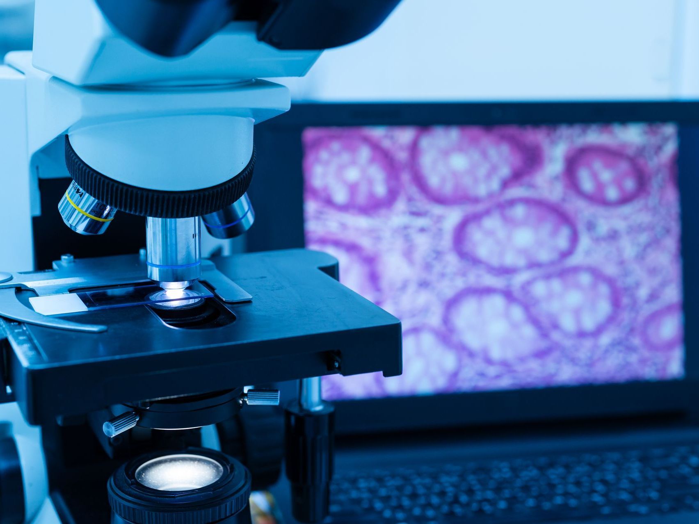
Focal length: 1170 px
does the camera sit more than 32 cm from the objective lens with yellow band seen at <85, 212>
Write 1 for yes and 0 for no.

1

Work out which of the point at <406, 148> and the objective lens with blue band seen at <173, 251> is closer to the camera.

the objective lens with blue band seen at <173, 251>

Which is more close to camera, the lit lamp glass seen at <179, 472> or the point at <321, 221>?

the lit lamp glass seen at <179, 472>

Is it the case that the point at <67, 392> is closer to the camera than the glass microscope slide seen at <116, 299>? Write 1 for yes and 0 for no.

1

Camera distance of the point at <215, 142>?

45.5 cm

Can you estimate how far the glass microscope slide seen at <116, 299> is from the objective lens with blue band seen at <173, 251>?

4.3 cm

